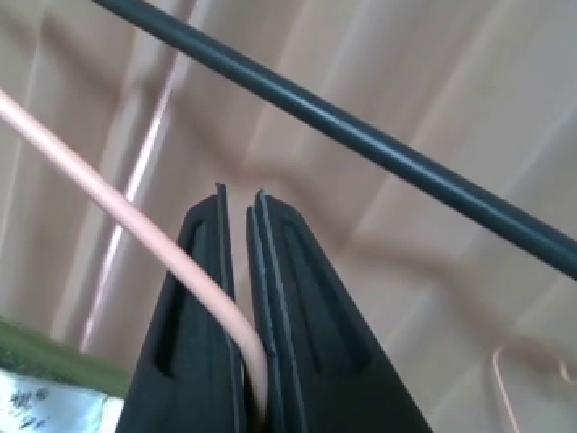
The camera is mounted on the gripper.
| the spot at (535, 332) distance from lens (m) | 0.560 |
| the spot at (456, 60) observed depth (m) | 0.479 |
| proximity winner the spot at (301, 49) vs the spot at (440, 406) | spot at (301, 49) |
